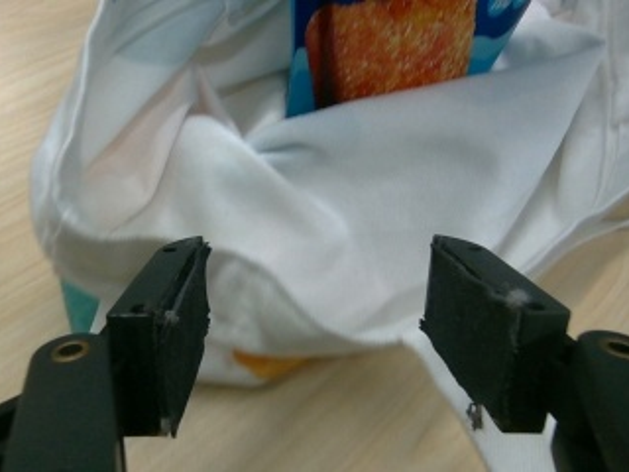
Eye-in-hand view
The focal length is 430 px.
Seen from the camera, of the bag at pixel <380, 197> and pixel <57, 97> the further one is pixel <57, 97>.
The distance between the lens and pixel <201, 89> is 19 centimeters.
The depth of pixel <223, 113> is 19 centimeters.
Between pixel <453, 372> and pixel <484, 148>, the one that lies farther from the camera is pixel <484, 148>.
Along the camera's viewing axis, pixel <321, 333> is 12 centimeters out.
